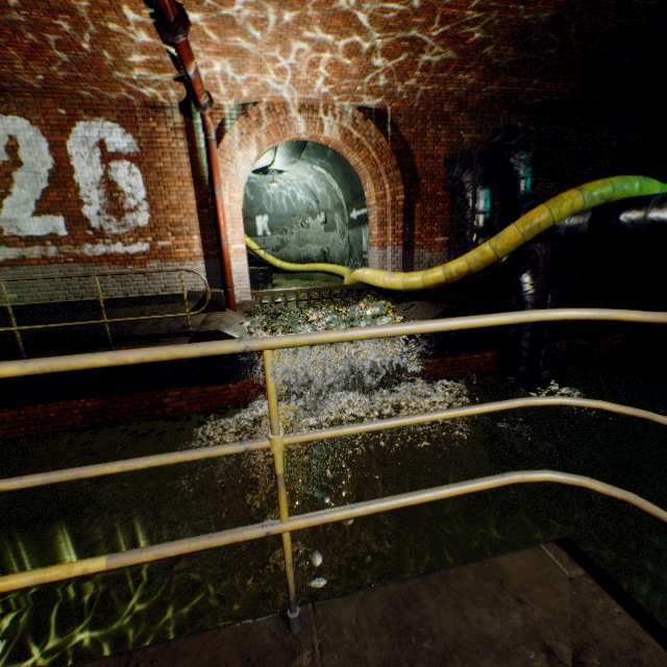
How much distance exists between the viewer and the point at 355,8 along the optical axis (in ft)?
15.3

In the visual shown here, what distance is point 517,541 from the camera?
722 cm

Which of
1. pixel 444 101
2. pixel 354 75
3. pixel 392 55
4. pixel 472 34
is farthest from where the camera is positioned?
pixel 444 101

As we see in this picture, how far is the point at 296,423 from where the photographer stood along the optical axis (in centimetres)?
673

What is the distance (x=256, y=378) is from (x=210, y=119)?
5150 millimetres

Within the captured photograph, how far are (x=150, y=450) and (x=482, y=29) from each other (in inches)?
353

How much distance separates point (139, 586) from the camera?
6312 mm

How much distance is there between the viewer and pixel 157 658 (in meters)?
1.37

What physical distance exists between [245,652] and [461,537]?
24.2 feet

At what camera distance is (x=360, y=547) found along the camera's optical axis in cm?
702

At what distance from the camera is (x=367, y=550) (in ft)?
22.9

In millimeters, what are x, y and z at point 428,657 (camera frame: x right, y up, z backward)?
(381, -1294, -1334)

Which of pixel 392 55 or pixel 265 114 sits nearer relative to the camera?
pixel 392 55

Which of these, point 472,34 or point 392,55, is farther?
point 392,55

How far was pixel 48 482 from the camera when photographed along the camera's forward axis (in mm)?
1063

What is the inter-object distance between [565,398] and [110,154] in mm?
8472

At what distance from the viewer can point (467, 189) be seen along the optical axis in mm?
7332

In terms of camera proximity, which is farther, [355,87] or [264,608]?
[355,87]

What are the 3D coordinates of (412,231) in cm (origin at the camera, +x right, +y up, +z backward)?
(198, 255, -838)

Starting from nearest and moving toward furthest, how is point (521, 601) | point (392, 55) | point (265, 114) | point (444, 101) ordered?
point (521, 601)
point (392, 55)
point (265, 114)
point (444, 101)

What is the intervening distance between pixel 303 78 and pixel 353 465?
7.84 m

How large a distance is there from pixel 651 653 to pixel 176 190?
8502 millimetres

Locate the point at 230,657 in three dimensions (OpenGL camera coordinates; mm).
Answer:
(-420, -1324, -1364)
